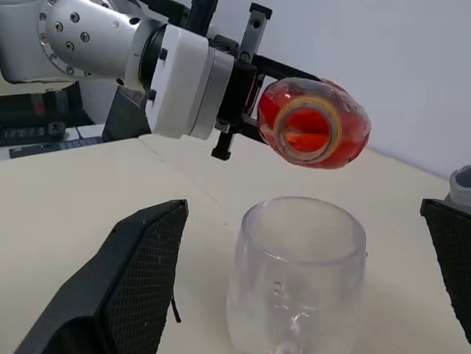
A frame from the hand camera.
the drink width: 6.3 centimetres.
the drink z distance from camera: 17.6 centimetres.
